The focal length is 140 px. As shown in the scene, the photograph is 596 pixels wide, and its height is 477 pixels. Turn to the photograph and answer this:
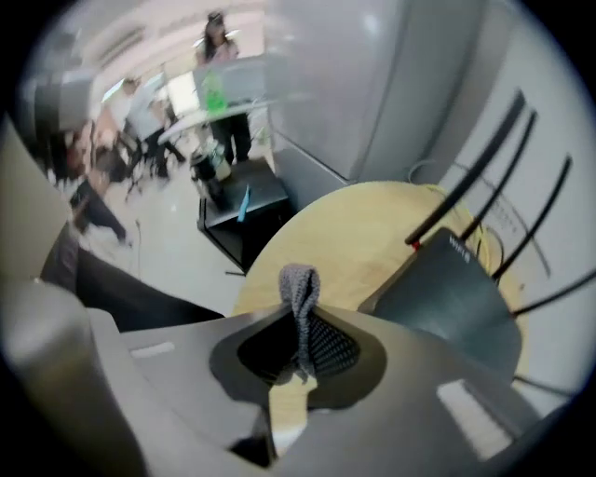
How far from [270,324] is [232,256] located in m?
0.674

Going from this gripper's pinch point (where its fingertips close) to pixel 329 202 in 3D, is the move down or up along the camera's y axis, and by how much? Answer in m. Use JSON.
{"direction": "up", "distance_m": 0.105}

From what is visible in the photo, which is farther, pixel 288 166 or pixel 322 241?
pixel 288 166

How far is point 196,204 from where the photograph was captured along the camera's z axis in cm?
124.9

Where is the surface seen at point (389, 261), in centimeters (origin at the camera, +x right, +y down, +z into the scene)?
(11.6, 3.4, 16.2)

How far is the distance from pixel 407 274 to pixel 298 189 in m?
0.512

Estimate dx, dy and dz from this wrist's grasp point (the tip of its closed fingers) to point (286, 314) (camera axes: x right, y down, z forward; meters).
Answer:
(-0.002, 0.001, -0.019)

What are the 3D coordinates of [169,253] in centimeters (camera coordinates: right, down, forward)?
(-114.1, 16.4, 97.1)

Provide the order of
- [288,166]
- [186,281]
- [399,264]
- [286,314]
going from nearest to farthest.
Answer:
1. [286,314]
2. [399,264]
3. [288,166]
4. [186,281]

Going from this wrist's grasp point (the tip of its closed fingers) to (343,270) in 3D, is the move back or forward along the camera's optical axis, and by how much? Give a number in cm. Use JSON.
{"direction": "forward", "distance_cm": 5.3}

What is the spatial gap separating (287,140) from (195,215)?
1220mm

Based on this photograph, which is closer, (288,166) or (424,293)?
(424,293)

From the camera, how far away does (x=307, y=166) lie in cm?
40.9

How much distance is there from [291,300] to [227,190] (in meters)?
0.633

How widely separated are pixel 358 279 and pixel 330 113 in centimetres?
31.2

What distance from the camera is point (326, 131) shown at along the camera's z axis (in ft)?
0.890

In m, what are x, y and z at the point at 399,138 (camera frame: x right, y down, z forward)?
(0.247, -0.242, 0.266)

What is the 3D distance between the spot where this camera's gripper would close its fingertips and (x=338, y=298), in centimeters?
6.3

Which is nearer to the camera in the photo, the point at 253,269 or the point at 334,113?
the point at 253,269

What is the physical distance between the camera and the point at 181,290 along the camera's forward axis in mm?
815

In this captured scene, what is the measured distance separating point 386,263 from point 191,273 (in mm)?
1195

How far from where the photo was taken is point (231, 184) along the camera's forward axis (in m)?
0.602

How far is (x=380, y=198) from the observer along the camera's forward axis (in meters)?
0.225

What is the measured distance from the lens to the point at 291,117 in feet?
1.165

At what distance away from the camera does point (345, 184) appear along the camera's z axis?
0.306 m

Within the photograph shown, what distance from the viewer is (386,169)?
348 millimetres

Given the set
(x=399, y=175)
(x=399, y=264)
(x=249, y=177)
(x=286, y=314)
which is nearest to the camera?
(x=286, y=314)
